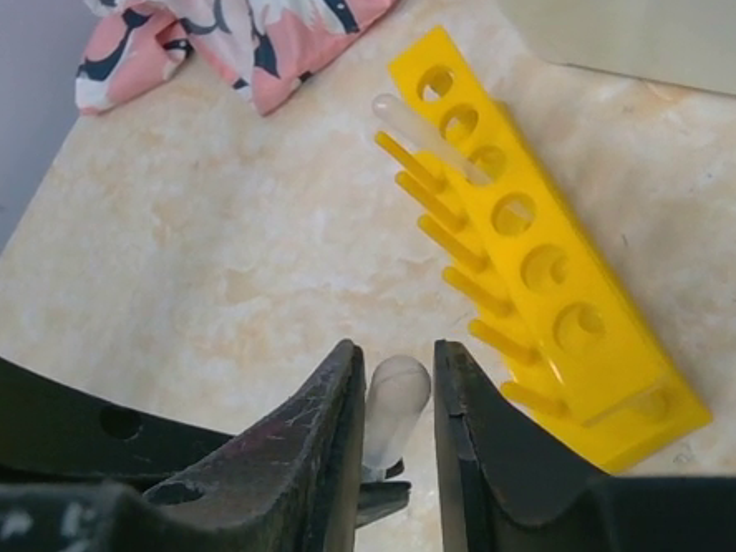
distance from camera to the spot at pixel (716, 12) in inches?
12.0 inches

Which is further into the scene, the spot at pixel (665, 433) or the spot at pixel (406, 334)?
the spot at pixel (406, 334)

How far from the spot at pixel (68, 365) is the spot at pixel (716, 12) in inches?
21.3 inches

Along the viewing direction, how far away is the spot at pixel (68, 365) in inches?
24.1 inches

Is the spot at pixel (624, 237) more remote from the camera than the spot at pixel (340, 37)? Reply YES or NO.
NO

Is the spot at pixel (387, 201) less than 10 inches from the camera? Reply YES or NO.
NO

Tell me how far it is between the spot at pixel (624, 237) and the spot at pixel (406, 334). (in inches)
5.6 inches

